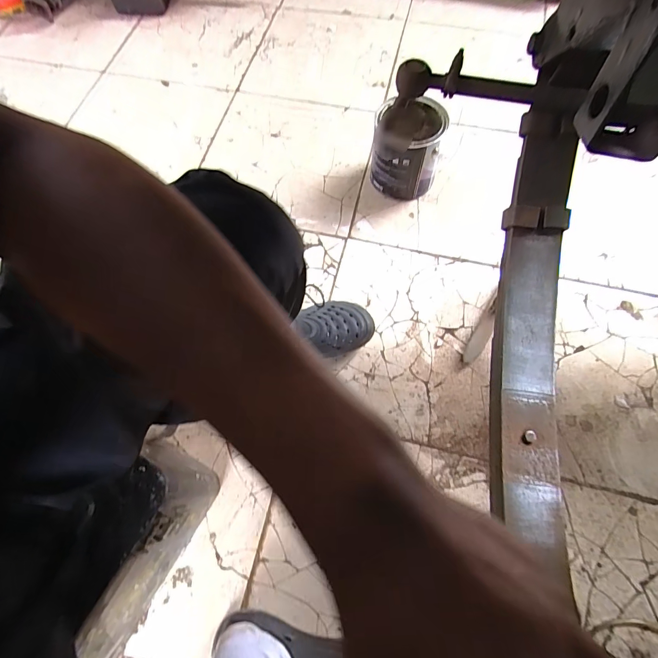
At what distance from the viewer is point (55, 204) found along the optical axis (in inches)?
7.05

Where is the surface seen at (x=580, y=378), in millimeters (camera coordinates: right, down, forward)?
(466, 91, 692)

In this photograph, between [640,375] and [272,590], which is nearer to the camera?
[272,590]

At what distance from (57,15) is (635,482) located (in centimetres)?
175.6

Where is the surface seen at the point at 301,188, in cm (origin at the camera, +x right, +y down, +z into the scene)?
(-6.6, -34.0, 90.6)

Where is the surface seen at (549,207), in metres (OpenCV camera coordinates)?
(0.267, -0.147, 0.451)

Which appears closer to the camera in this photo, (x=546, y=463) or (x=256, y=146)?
(x=546, y=463)

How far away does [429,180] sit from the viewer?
81.6 centimetres

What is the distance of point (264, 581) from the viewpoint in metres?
0.591

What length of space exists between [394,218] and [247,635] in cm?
80.1

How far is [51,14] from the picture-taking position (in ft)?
3.378

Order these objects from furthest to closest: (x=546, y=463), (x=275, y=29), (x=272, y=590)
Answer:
(x=275, y=29)
(x=272, y=590)
(x=546, y=463)

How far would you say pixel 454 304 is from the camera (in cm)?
76.7

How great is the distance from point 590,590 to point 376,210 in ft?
2.593

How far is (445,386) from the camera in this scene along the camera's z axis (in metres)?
0.706

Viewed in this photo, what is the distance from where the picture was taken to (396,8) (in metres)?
1.065

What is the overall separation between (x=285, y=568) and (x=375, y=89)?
3.613 feet

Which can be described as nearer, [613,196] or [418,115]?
[418,115]

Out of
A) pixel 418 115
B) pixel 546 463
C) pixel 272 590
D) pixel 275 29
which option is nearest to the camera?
pixel 546 463

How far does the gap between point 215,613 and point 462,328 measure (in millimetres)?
647

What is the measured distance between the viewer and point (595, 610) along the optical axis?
564 millimetres

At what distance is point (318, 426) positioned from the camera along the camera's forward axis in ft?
0.506

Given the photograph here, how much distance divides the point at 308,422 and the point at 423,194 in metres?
0.802
